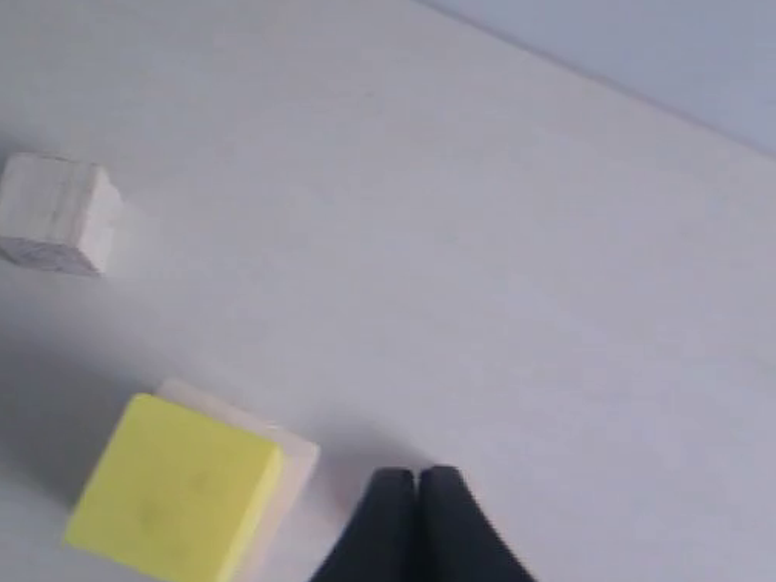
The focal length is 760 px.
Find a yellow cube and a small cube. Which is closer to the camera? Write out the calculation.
Yellow cube: at (182, 485), depth ≈ 28.7 cm
Small cube: at (56, 211), depth ≈ 42.7 cm
Comparison: 28.7 < 42.7
Closer: yellow cube
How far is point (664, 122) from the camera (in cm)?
50.6
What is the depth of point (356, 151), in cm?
48.2
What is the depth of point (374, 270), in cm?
46.2
